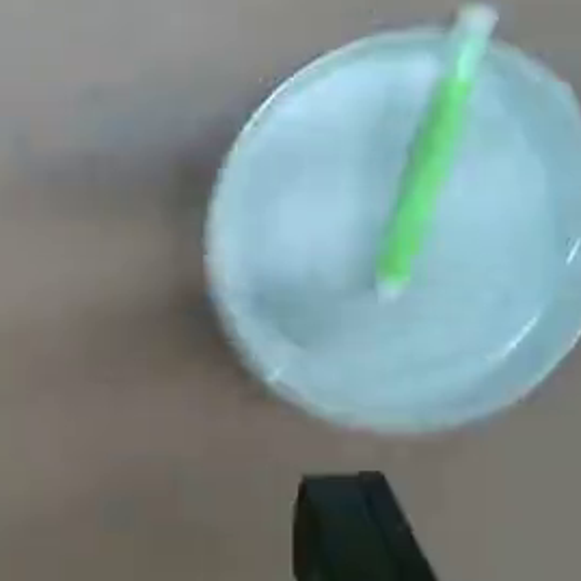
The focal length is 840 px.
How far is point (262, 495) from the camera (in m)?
0.420
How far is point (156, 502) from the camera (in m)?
0.420
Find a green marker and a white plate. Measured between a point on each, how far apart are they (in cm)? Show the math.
Green marker: pixel (439, 128), depth ≈ 37.0 cm
White plate: pixel (510, 273), depth ≈ 39.3 cm
Difference across the image ≈ 7.7 cm
Depth difference = 39.3 − 37.0 = 2.3 cm
Straight-line distance = √(difference across the image² + depth difference²) = √(7.7² + 2.3²) = 8.0 cm
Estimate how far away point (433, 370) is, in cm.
40.1
